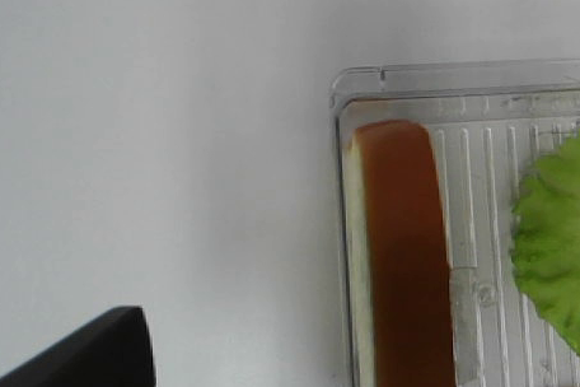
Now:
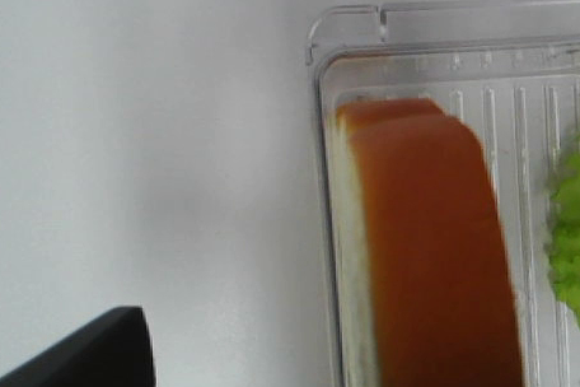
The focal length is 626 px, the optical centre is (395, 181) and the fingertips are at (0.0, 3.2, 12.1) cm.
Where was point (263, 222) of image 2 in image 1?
[294, 229]
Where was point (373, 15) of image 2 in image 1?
[376, 74]
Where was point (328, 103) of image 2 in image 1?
[345, 136]
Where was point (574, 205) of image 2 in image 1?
[529, 217]
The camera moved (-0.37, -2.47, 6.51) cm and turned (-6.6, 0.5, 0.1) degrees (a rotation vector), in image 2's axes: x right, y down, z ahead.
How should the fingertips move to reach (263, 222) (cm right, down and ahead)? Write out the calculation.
Same point in image 1: (294, 229)
Lens distortion: small
Corrected for the turn = (294, 229) rotated by (6.6, -0.5, -0.1) degrees = (289, 157)
Shift in y = 157 - 222 = -65 px
Pixels from centre = 157 - 181 = -24 px
Depth = (focal length · move down - pixels from centre · move ahead) / shift = (626 · (-2.47) - (-24) · 6.51) / (-65) = (-1546.22 - (-156.24)) / (-65) = -1389.98 / (-65) = 21.4 cm
Right of the camera = (x - centre x) · depth / focal length = (263 - 395) · 21.4 / 626 = -4.5 cm
Down from the camera = (y - centre y) · depth / focal length = (222 - 181) · 21.4 / 626 = 1.4 cm
Offset = (right, down, depth) - fingertips = (-4.5, 1.4, 21.4) - (0.0, 3.2, 12.1) = (-4.5, -1.8, 9.3) cm
Would closing now pinch that exact spot? no
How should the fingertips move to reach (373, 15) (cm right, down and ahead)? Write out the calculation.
Same point in image 1: (376, 74)
Lens distortion: small
Corrected for the turn = (376, 74) rotated by (6.6, -0.5, -0.1) degrees = (370, -2)
Shift in y = -2 - 15 = -17 px
Pixels from centre = -2 - 181 = -183 px
Depth = (focal length · move down - pixels from centre · move ahead) / shift = (626 · (-2.47) - (-183) · 6.51) / (-17) = (-1546.22 - (-1191.33)) / (-17) = -354.89 / (-17) = 20.9 cm
Right of the camera = (x - centre x) · depth / focal length = (373 - 395) · 20.9 / 626 = -0.7 cm
Down from the camera = (y - centre y) · depth / focal length = (15 - 181) · 20.9 / 626 = -5.5 cm
Offset = (right, down, depth) - fingertips = (-0.7, -5.5, 20.9) - (0.0, 3.2, 12.1) = (-0.7, -8.7, 8.8) cm
Would closing now pinch that exact spot? no
